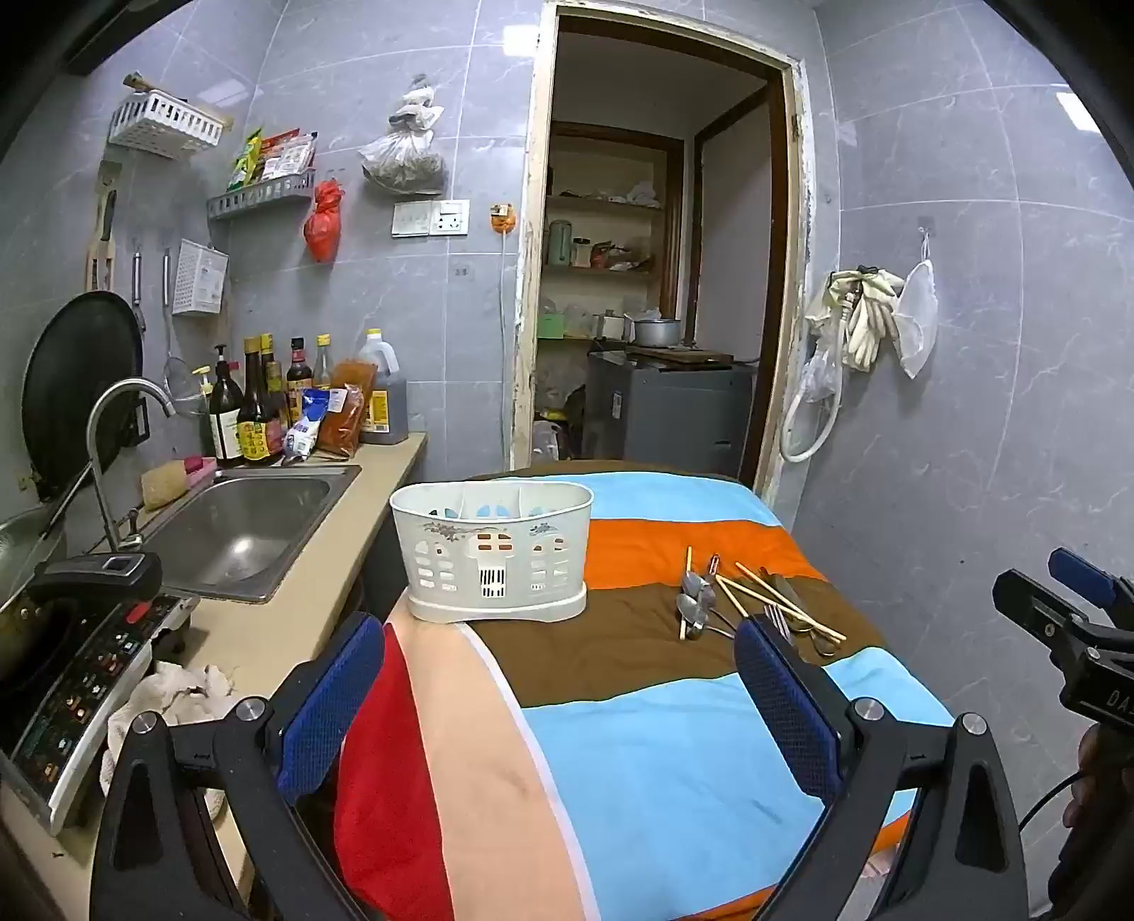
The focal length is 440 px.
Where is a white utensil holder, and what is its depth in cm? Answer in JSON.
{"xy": [493, 550], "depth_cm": 37.7}
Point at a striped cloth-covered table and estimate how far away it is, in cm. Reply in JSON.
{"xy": [638, 744], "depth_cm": 28.6}
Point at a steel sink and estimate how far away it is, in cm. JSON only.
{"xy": [249, 532], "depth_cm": 72.1}
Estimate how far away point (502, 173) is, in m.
0.767
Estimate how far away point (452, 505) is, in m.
0.427
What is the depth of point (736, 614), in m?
0.436
